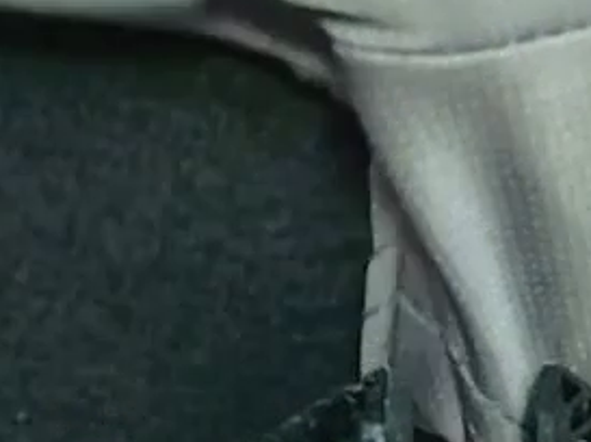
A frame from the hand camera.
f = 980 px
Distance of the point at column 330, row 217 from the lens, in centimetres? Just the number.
13.3

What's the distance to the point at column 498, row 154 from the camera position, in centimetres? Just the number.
13.8

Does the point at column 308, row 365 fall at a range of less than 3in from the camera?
No.

